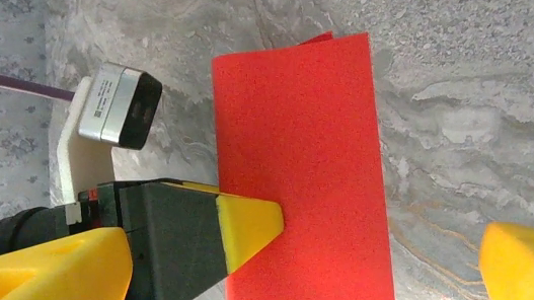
The paper at (305,155) — depth, in centimetres? Tell me briefly. Answer: Its depth is about 21.9 centimetres.
